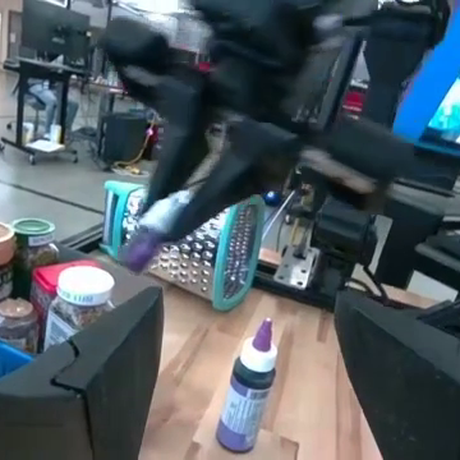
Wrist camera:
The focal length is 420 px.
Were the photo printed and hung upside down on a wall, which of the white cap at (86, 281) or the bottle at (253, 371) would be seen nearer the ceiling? the bottle
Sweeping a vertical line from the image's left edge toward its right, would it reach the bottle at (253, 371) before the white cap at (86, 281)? no
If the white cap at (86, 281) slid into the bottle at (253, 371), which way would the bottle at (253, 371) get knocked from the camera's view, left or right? right
